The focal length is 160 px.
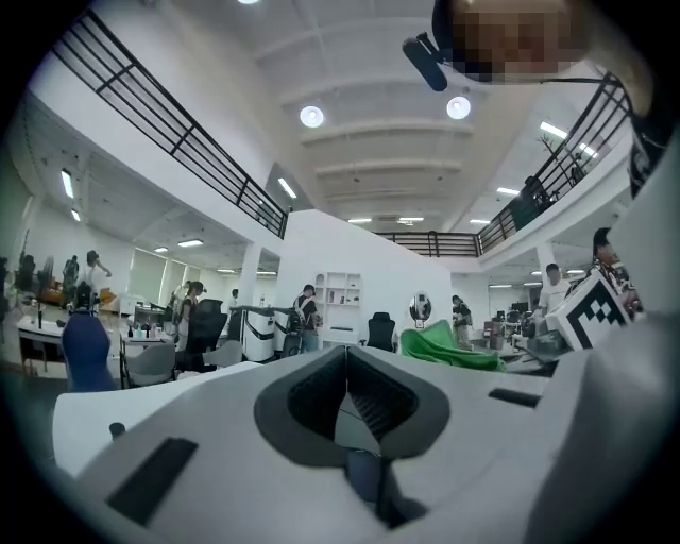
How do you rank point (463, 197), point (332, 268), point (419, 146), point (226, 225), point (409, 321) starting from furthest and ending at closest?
point (463, 197)
point (419, 146)
point (332, 268)
point (409, 321)
point (226, 225)

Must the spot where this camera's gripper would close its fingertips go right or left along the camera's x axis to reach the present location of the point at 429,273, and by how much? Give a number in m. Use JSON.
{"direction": "right", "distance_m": 1.699}

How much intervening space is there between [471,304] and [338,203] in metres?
6.618

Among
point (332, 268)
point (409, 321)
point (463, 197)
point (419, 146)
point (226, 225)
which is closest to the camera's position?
point (226, 225)

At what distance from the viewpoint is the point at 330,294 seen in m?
3.078

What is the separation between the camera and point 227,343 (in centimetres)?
118.2

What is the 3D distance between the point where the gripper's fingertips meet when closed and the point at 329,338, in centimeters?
268.2

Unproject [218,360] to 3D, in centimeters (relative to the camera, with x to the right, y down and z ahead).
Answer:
(-111.3, 82.3, 110.6)

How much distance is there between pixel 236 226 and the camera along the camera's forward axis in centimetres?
242.6

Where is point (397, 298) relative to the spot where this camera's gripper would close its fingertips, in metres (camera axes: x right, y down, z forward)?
(1.040, 0.488, 2.785)

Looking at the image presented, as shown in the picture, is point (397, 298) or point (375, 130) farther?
point (375, 130)

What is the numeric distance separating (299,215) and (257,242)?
136.0 centimetres

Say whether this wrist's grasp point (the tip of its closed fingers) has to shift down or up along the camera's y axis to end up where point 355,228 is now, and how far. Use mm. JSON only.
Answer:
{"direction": "up", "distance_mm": 930}

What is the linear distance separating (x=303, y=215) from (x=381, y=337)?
3264 millimetres

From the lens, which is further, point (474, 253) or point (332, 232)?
point (474, 253)

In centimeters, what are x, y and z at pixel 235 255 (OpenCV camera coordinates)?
(-328.5, -42.7, 437.0)

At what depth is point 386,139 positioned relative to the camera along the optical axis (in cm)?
392.6

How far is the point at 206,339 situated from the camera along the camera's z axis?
1.208 m

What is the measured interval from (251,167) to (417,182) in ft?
17.852

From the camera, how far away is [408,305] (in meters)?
2.828

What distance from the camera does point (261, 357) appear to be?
2052 millimetres

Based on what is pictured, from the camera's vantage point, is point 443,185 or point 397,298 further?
point 443,185

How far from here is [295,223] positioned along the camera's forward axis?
12.459 ft

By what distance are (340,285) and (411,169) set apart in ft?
15.744

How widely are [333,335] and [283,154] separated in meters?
4.494

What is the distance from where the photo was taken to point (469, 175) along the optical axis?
397.8 centimetres

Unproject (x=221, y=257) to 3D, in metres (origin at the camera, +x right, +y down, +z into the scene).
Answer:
(-3.979, -0.388, 4.533)
